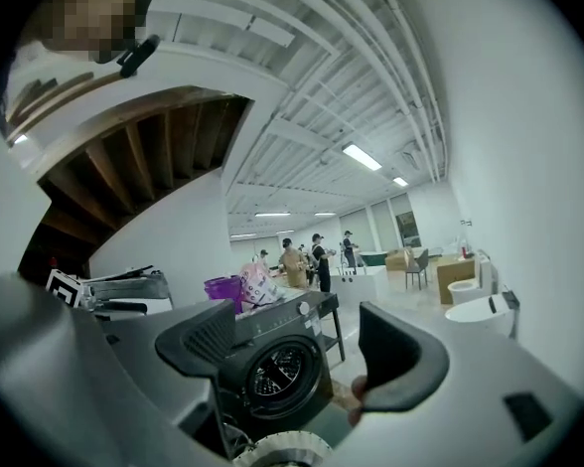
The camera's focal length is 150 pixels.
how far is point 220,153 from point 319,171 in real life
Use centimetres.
195 cm

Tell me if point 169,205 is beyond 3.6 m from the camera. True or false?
false

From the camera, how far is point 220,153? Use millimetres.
1818 mm

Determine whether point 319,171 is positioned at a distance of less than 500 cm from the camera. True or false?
true

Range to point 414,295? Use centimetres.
232 cm

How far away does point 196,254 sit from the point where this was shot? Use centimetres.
170 cm

